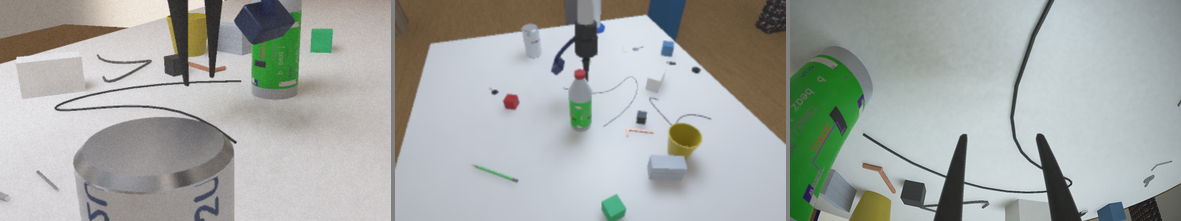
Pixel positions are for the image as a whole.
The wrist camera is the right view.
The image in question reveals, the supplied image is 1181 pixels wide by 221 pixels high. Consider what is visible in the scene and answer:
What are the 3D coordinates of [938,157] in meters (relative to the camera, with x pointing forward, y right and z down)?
(0.202, -0.052, 0.052)

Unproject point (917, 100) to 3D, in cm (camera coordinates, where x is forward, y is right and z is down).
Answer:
(14.8, -5.5, -0.9)

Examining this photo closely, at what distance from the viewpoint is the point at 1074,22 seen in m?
0.10

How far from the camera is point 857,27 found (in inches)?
4.11

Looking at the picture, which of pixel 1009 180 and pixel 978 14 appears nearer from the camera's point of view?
pixel 978 14

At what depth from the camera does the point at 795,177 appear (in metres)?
0.06

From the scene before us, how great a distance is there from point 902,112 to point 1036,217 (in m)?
0.25

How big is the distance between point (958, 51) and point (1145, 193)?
53.5cm

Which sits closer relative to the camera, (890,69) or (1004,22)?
(1004,22)

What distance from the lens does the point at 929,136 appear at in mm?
179

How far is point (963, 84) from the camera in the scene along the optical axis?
137 millimetres

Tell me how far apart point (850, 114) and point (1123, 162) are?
316 mm

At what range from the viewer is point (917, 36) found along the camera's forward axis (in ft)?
0.37

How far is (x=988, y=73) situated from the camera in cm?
13.1

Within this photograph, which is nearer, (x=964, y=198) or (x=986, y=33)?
(x=986, y=33)

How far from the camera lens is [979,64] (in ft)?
0.41

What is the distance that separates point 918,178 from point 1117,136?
0.26 metres
